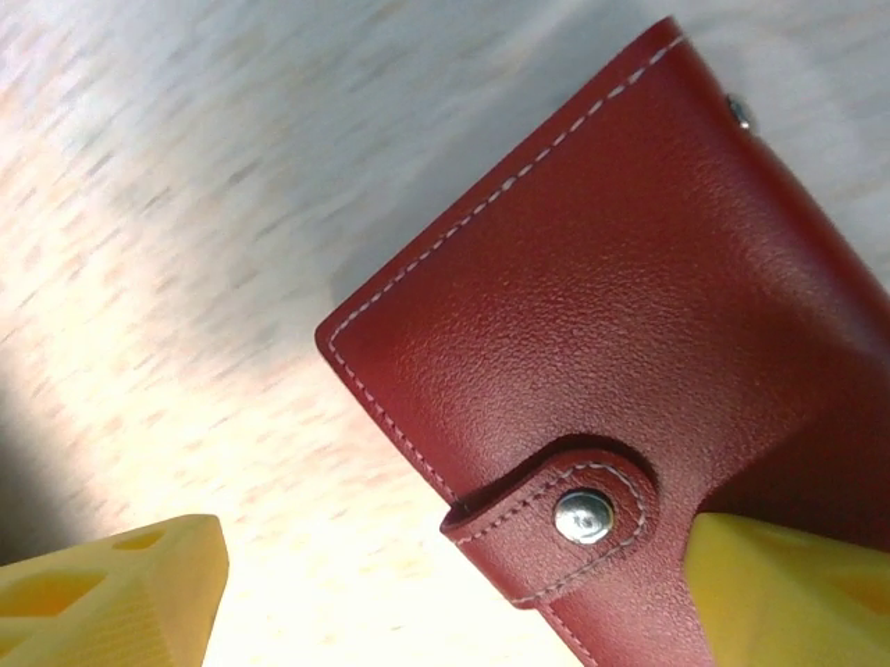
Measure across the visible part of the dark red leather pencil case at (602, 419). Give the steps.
Actual span ≈ 7.8 cm
Endpoints: (451, 538), (838, 235)
Apparent span = √((838 − 451)² + (538 − 235)²) = 492 px
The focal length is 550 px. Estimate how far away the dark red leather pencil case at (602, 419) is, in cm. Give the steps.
Depth = focal length × actual span / apparent span = 550 × 7.8 / 492 = 8.7 cm
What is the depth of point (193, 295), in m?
0.12
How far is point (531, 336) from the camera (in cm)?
8.7
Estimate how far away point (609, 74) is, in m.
0.07
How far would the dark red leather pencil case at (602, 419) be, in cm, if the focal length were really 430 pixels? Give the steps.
Depth = focal length × actual span / apparent span = 430 × 7.8 / 492 = 6.8 cm
